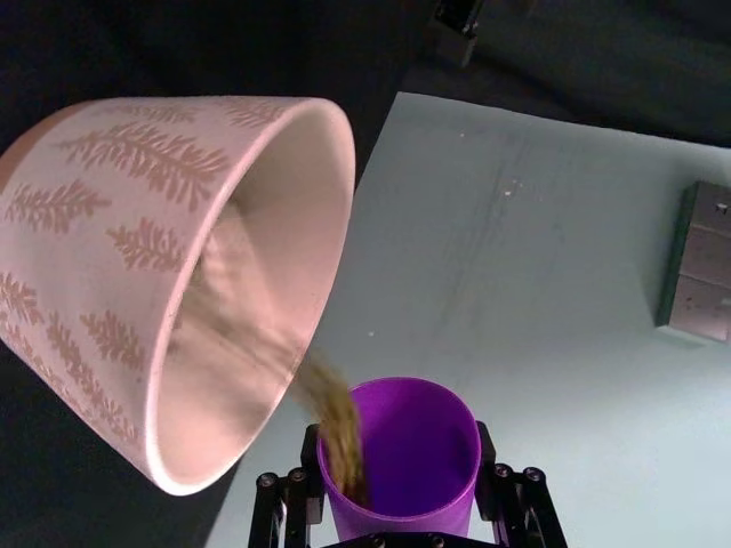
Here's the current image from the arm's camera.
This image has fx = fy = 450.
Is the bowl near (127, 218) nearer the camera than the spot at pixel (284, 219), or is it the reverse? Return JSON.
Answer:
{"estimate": "bowl near (127, 218)"}
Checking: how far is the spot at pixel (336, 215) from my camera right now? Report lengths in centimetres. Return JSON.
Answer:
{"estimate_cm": 20.3}
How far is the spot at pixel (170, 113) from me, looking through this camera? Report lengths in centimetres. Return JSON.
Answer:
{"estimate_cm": 12.3}
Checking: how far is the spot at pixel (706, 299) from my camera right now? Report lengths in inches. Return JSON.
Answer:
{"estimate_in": 27.5}
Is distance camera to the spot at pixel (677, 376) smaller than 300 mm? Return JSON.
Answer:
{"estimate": false}
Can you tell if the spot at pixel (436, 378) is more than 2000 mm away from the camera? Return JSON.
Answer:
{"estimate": false}
